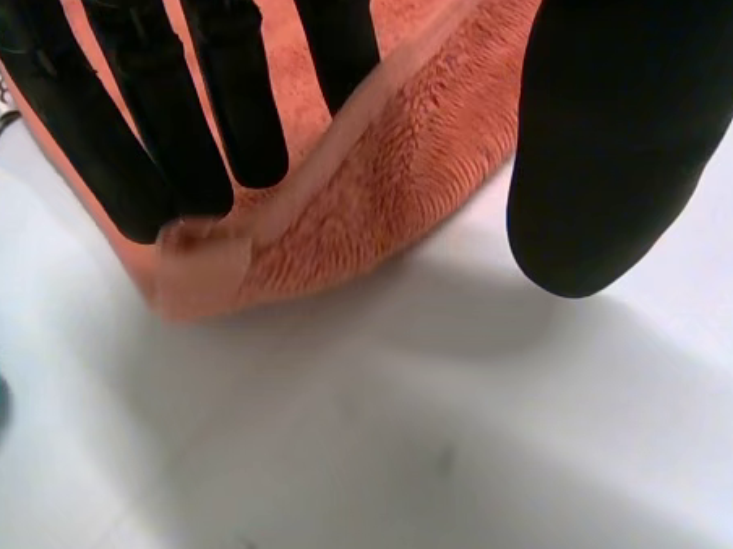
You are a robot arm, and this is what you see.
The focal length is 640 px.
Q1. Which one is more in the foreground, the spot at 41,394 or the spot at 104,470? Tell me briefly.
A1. Looks like the spot at 104,470.

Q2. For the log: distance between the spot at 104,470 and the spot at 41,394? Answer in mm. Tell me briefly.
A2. ~39 millimeters

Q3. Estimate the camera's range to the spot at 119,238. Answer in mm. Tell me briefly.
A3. Estimated at 202 millimeters.

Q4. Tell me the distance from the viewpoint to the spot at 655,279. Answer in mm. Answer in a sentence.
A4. The camera is 129 millimeters from the spot at 655,279.

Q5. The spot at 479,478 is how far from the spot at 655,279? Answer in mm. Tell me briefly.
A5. About 53 millimeters apart.

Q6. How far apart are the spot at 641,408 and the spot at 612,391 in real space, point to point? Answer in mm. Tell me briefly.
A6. Looks like 6 millimeters.

